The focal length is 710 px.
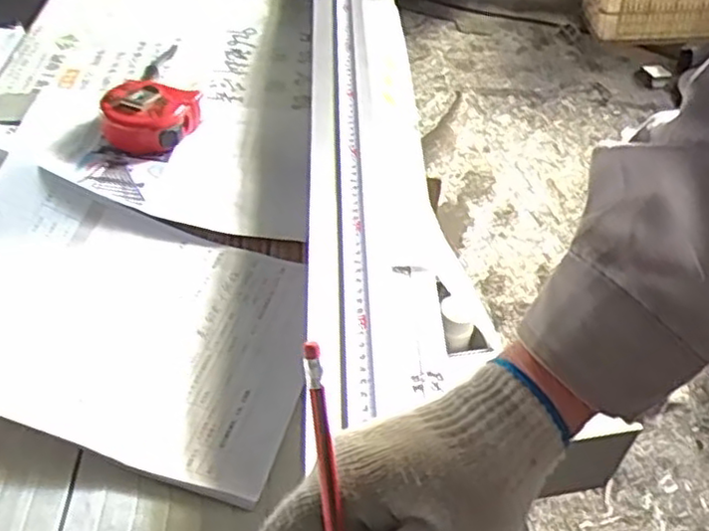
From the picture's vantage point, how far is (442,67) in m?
2.22

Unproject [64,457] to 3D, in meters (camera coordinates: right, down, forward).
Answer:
(-0.183, 0.121, 0.450)

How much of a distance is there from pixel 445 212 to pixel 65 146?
1.09 metres

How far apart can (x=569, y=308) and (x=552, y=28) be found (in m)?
2.26

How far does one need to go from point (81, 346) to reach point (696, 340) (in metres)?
0.45

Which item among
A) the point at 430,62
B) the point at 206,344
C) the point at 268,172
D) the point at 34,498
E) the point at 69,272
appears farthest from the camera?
the point at 430,62

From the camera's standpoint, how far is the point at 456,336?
70.8 centimetres

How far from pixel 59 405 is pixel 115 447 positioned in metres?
0.05

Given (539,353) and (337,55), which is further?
(337,55)

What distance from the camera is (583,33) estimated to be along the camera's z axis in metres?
2.37

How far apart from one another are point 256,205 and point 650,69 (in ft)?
6.34

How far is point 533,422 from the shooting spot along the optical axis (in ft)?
1.03

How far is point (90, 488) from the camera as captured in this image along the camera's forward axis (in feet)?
1.47

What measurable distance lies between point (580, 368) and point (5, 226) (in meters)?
0.48

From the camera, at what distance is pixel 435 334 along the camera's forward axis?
2.113 ft

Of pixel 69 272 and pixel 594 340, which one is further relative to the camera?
pixel 69 272

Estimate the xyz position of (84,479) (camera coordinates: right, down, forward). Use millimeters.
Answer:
(-171, 136, 452)

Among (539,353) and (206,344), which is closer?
(539,353)

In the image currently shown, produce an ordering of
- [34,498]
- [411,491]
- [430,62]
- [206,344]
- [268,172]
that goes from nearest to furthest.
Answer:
[411,491] → [34,498] → [206,344] → [268,172] → [430,62]

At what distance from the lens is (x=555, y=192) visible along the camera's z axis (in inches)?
67.61

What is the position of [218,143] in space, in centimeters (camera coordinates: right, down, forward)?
(-13.8, -12.4, 72.6)

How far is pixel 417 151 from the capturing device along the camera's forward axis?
30.31 inches

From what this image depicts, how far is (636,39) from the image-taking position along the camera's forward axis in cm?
217.5
